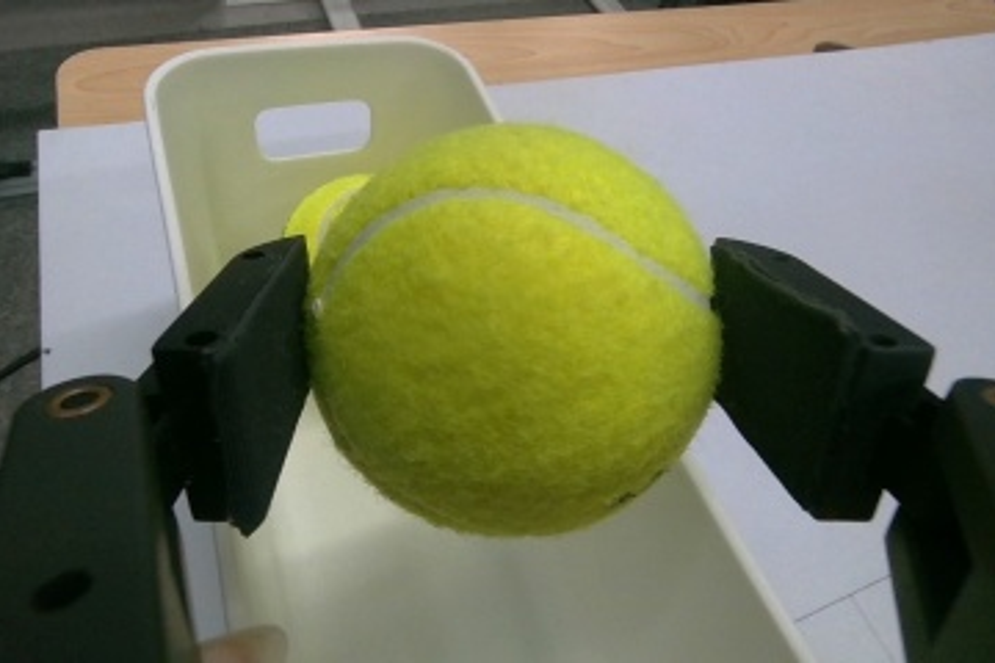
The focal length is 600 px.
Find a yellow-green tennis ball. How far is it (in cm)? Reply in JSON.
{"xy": [512, 324], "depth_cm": 8.1}
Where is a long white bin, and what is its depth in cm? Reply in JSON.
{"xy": [194, 125], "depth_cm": 18.9}
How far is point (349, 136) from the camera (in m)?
0.30
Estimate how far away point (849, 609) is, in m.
0.21
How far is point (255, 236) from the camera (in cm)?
23.1
